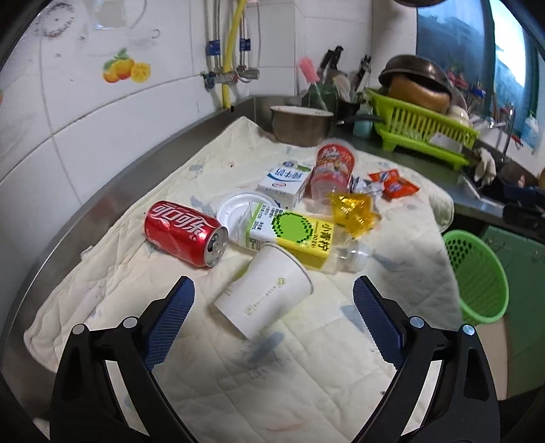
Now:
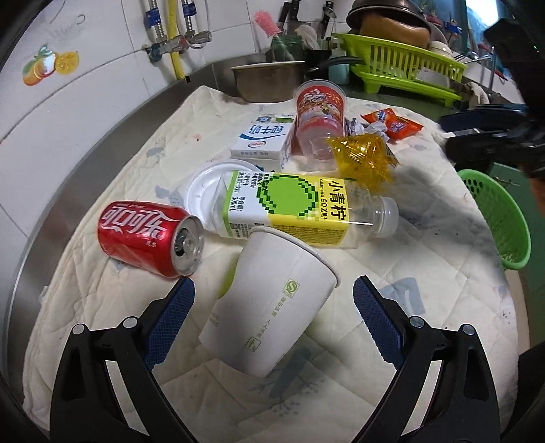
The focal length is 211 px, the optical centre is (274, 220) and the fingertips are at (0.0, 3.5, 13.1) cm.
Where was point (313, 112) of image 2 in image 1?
[326, 167]
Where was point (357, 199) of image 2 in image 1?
[343, 240]
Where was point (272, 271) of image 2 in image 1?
[271, 270]
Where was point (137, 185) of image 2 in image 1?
[177, 191]
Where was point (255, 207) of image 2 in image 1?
[269, 230]
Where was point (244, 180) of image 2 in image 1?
[265, 210]
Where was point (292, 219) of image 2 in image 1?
[291, 244]
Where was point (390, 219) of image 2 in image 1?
[362, 259]
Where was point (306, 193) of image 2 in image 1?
[305, 229]
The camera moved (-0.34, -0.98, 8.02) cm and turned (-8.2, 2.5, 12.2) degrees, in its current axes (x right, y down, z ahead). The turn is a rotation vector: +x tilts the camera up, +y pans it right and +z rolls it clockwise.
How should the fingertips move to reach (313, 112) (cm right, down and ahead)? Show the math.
Match in image 1: (326, 167)
Lens distortion: too large to triangulate
Depth by eye ≈ 24.8 cm
Right of the camera ≈ 5.1 cm
Down from the camera ≈ -14.1 cm
From the fingertips = (right, down, depth) - fingertips = (5.1, -14.1, 24.8) - (0.0, 3.5, 13.1) = (5.1, -17.6, 11.7) cm
Between the fingers? no
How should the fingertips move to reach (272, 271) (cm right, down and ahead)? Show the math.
Match in image 1: (271, 270)
Lens distortion: small
With the camera's turn undone = (271, 270) rotated by (8.2, -2.5, -12.2) degrees = (269, 240)
Disparity in y = 240 - 271 = -31 px
Pixels from centre = 240 - 220 = 20 px
Depth = (focal length × move down - pixels from centre × move ahead) / disparity = (211 × (-0.98) - 20 × 8.02) / (-31) = (-206.78 - 160.4) / (-31) = -367.18 / (-31) = 11.8 cm
Right of the camera = (x - centre x) × depth / focal length = (272 - 274) × 11.8 / 211 = -0.1 cm
Down from the camera = (y - centre y) × depth / focal length = (271 - 220) × 11.8 / 211 = 2.9 cm
From the fingertips = (right, down, depth) - fingertips = (-0.1, 2.9, 11.8) - (0.0, 3.5, 13.1) = (-0.1, -0.6, -1.3) cm
Between the fingers? yes
